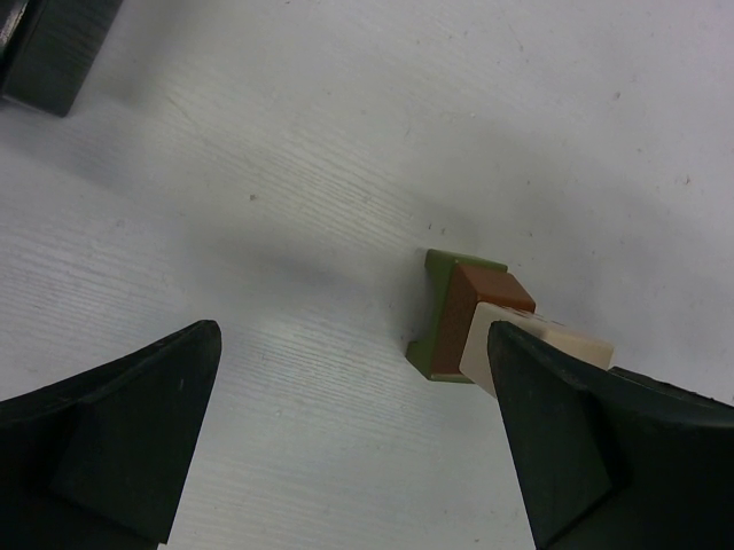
Is pixel <243, 202> less than 10 centimeters out from the lens? Return JSON.
Answer:
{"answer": false}
What distance separates pixel <509, 194> from the camera? Answer in cm. Return JSON.
Answer:
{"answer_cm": 23.7}
Could you estimate how far pixel <531, 77> is from the camera? Answer in cm. Return JSON.
Answer:
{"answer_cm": 22.8}
What's the camera depth reading for pixel <375, 182>? Answer in cm. Return JSON.
Answer:
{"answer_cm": 21.4}
